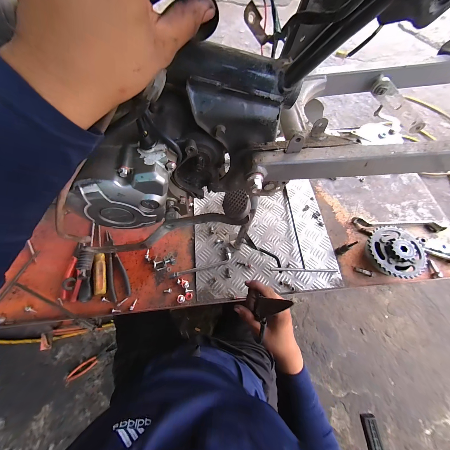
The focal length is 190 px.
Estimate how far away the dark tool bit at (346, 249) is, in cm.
53.0
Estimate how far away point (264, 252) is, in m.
0.52
